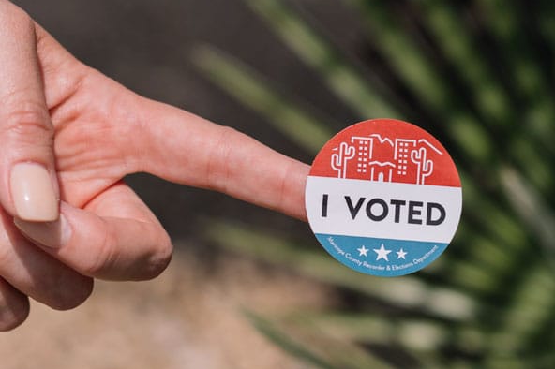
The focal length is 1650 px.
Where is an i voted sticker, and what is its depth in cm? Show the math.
Location: (384, 197)
Opposite edges: (341, 131), (426, 266)
Span in pixels = √((426 − 341)² + (266 − 131)²) = 160 px
Actual span ≈ 5.0 cm
Depth = focal length × actual span / span in pixels = 1650 × 5.0 / 160 = 51.6 cm
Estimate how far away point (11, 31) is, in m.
0.544
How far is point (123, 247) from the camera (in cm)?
52.3
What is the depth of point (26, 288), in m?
0.539
